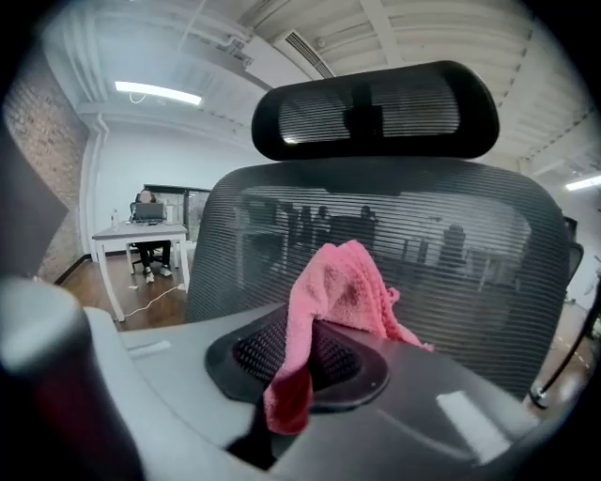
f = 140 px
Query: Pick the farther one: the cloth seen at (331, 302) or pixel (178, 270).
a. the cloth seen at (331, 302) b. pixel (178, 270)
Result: b. pixel (178, 270)
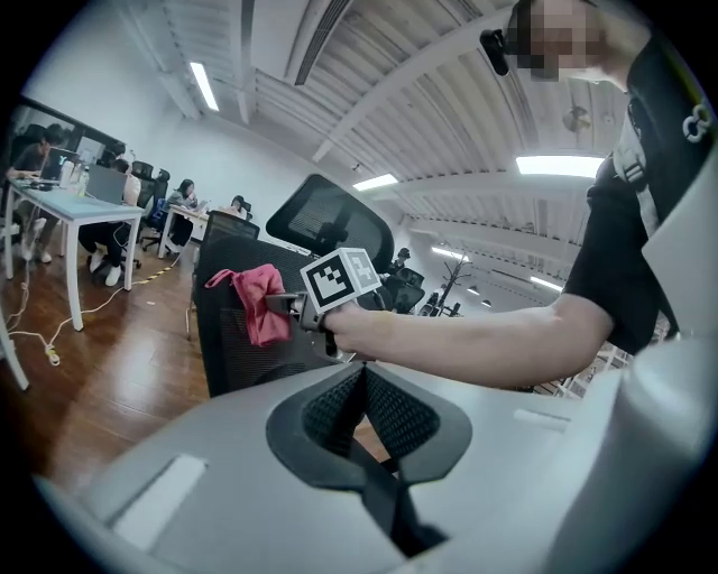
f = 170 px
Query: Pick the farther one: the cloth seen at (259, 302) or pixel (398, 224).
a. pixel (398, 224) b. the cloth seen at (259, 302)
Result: a. pixel (398, 224)
